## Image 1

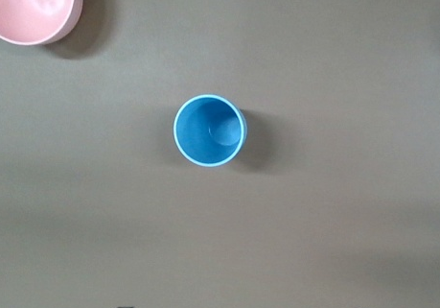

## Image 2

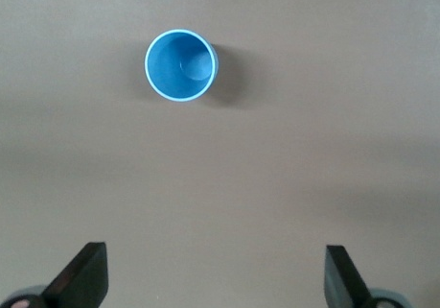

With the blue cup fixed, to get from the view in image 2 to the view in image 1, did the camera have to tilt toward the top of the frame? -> yes
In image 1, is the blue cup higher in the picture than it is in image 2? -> no
